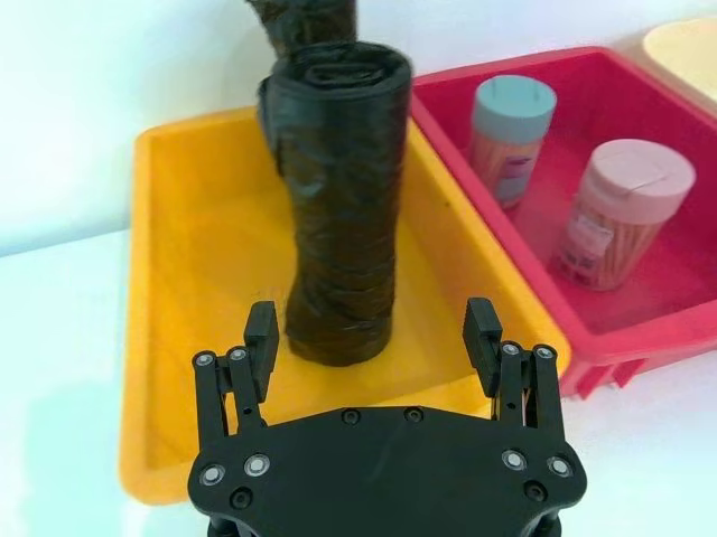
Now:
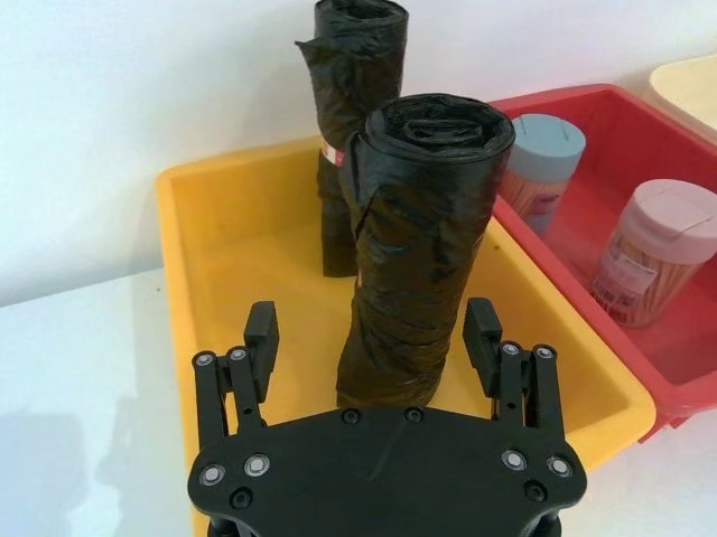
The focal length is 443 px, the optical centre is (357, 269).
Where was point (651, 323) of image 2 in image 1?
[616, 288]
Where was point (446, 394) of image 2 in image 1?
[396, 345]
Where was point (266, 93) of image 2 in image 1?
[238, 55]
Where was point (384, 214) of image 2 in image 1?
[294, 155]
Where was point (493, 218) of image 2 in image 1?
[449, 176]
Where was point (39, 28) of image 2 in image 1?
out of view
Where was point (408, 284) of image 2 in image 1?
[329, 227]
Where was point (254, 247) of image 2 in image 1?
[236, 207]
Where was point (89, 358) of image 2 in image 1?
[75, 303]
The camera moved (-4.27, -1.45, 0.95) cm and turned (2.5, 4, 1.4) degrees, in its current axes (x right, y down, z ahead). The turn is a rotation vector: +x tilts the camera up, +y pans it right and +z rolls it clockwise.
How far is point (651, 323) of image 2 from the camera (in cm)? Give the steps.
Same point in image 1: (616, 288)
Lens distortion: small
Corrected for the turn = (616, 288) rotated by (-2.5, -4, -1.4) degrees = (577, 301)
Parallax in x = 577 − 651 = -74 px
Pixels from centre = 577 − 357 = 220 px
Depth = (focal length × move right − pixels from centre × move ahead) ÷ parallax = (443 × (-4.27) − 220 × 0.95) ÷ (-74) = (-1891.61 − 209) ÷ (-74) = -2100.61 ÷ (-74) = 28.4 cm
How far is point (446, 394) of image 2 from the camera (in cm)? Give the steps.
Same point in image 1: (396, 345)
Lens distortion: small
Corrected for the turn = (396, 345) rotated by (-2.5, -4, -1.4) degrees = (367, 364)
Parallax in x = 367 − 446 = -79 px
Pixels from centre = 367 − 357 = 10 px
Depth = (focal length × move right − pixels from centre × move ahead) ÷ parallax = (443 × (-4.27) − 10 × 0.95) ÷ (-79) = (-1891.61 − 9.5) ÷ (-79) = -1901.11 ÷ (-79) = 24.1 cm
